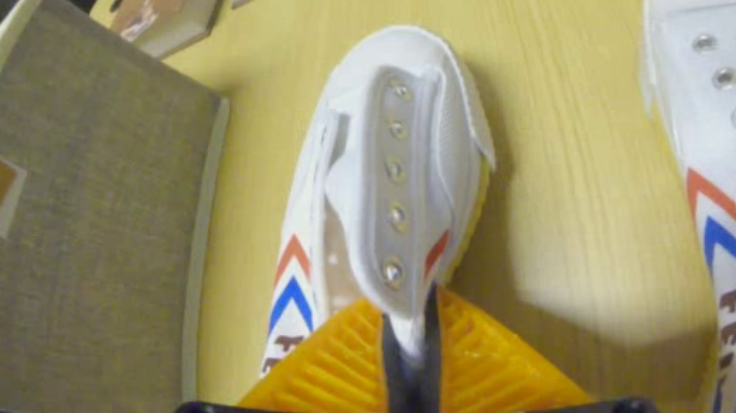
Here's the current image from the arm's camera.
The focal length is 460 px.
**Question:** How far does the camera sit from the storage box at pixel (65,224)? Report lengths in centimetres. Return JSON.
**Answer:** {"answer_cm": 21.3}

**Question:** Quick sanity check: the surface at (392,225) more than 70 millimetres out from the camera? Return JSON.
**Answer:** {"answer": true}

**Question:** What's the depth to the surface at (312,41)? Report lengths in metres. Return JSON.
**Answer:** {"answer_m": 0.308}

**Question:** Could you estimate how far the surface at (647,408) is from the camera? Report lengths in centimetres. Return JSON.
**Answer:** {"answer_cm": 7.1}

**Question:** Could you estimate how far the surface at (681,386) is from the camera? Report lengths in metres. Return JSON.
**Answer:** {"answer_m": 0.142}

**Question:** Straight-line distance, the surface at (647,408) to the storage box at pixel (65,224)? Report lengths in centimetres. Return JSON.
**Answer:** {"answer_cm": 25.8}

